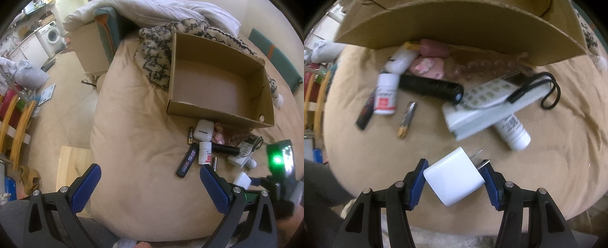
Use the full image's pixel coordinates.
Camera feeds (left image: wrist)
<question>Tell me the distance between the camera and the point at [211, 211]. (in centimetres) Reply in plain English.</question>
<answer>19.5 cm.</answer>
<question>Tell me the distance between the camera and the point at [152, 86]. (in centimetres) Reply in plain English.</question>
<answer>30.1 cm or so.</answer>
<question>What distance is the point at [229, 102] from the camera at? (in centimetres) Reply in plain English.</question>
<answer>28.4 cm.</answer>
